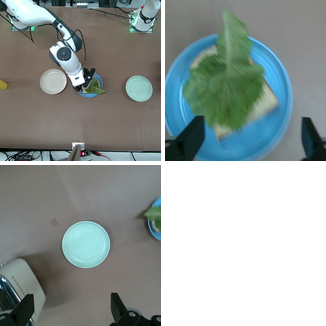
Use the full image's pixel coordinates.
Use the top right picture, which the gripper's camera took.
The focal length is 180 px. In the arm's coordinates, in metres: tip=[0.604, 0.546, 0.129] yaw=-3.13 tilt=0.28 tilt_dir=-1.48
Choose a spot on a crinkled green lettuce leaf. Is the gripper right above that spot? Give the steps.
Crinkled green lettuce leaf: pixel (226, 89)
Going straight down, the gripper lands at: (260, 108)
Gap right in the image ≈ -0.050 m
Gap up in the image ≈ 0.030 m
Image right, in the arm's axes = (cos(yaw), sin(yaw)) = (cos(-3.13), sin(-3.13)) = (-1.000, -0.012)
Image up, in the arm's axes = (-sin(yaw), cos(yaw)) = (0.012, -1.000)
Move = gap right × image right + gap up × image up = -0.050 × (-1.000, -0.012) + 0.030 × (0.012, -1.000) = (0.050, -0.029) m
Target = tip + move = (0.604, 0.546) + (0.050, -0.029) = (0.654, 0.517) m
Length of the move = √(0.050² + (-0.029)²) = 0.058 m
Lined up (within 0.02 m)? 0.058 ≥ 0.02, so no
